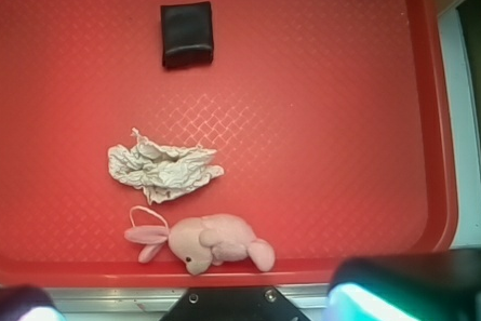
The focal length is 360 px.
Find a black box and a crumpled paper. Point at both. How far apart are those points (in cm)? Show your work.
Black box: pixel (188, 34), depth: about 28.7 cm
Crumpled paper: pixel (161, 165), depth: about 27.8 cm
Offset across the image: about 11.0 cm
Depth offset = 28.7 - 27.8 = 0.9 cm
Total distance = sqrt(offset across the image^2 + depth offset^2) = sqrt(11.0^2 + 0.9^2) = 11.0 cm
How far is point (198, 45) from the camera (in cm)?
28.6
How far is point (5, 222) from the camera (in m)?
0.29
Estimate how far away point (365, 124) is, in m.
0.30
